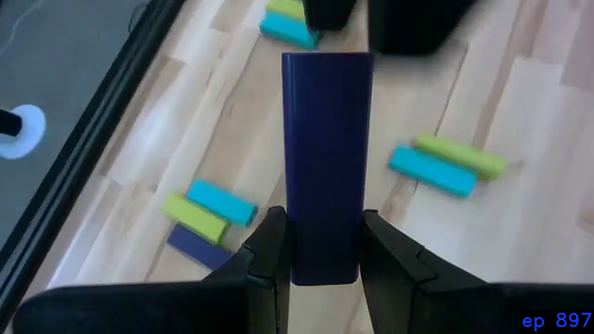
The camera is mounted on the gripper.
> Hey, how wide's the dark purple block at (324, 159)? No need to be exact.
23 millimetres.
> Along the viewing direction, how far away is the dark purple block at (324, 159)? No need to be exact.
85 millimetres.
